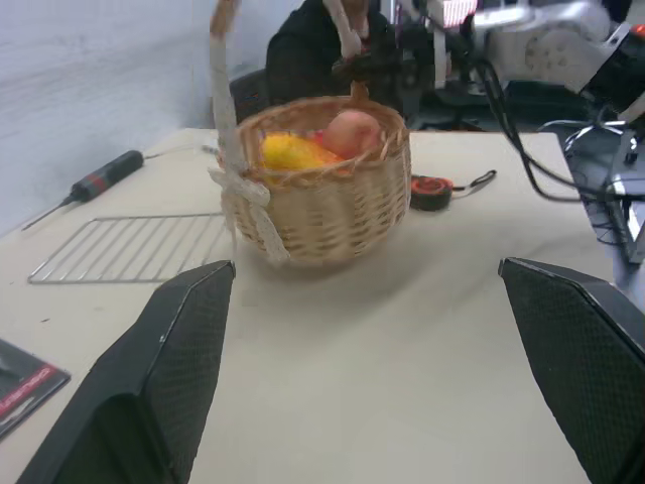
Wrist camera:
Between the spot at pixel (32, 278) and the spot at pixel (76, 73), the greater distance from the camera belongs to the spot at pixel (76, 73).
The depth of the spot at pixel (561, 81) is 34.7 cm.
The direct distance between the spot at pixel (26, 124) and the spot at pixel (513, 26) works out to 66.0 cm.
